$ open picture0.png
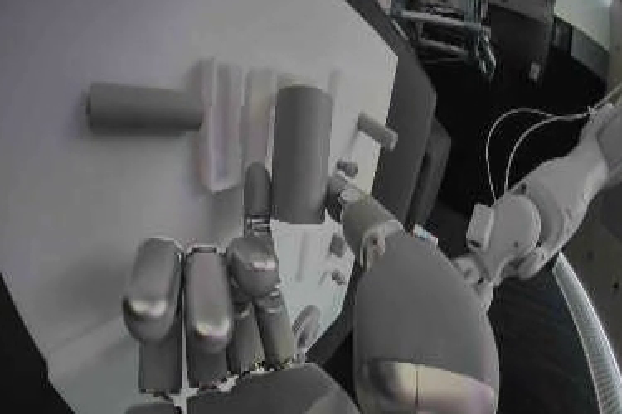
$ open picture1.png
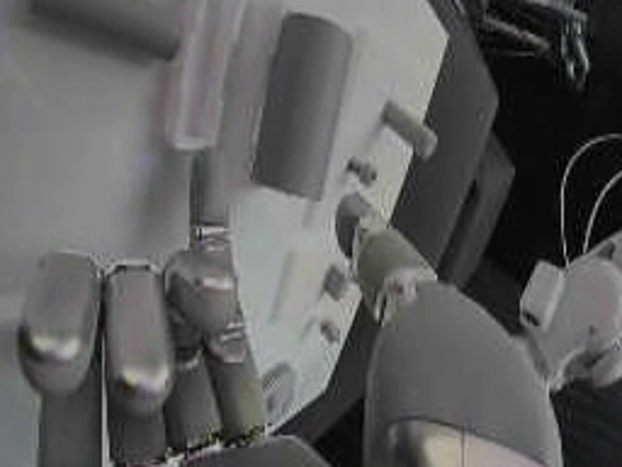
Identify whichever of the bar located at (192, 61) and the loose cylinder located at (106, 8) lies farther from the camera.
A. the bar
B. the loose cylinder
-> A. the bar
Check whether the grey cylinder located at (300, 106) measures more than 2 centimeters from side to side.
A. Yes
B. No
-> A. Yes
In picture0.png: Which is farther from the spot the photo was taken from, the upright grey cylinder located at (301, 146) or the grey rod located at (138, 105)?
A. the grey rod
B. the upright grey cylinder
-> B. the upright grey cylinder
